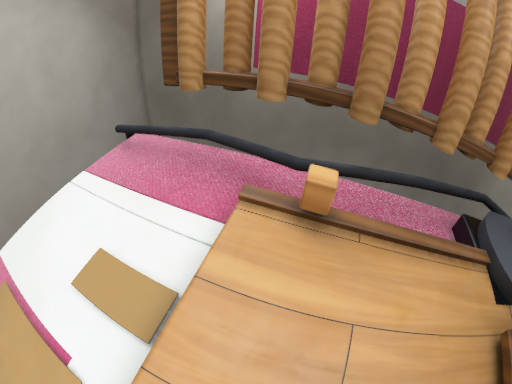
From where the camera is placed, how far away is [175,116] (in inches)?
69.93

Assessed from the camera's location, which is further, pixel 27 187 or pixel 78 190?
pixel 27 187

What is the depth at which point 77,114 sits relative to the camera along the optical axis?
3.794ft

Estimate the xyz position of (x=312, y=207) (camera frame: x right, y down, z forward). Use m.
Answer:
(0.072, 0.020, 0.280)

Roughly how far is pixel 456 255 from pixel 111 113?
2.058m

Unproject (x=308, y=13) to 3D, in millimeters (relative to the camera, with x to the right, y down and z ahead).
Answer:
(308, -1049, 996)

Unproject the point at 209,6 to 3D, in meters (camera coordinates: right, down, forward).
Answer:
(-0.312, -1.245, 1.116)

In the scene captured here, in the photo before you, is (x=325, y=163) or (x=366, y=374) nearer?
(x=366, y=374)

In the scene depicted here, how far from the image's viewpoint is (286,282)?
0.235 m

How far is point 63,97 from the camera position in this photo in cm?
99.5

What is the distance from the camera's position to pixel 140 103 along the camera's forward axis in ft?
5.716

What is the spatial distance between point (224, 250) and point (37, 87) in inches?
61.02

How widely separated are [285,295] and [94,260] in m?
0.283

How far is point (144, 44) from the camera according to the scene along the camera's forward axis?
4.632ft

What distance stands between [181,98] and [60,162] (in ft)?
3.511

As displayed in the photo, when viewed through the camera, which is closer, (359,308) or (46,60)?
(359,308)

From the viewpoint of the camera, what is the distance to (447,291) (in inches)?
8.32

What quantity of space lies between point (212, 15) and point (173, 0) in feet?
2.104

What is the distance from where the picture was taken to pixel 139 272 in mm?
269

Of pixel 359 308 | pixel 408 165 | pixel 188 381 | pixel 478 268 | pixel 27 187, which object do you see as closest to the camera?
pixel 188 381

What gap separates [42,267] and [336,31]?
0.995 m

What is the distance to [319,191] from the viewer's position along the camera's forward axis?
0.261m

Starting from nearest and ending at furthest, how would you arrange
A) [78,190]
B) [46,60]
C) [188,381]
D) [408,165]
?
[188,381] → [78,190] → [46,60] → [408,165]
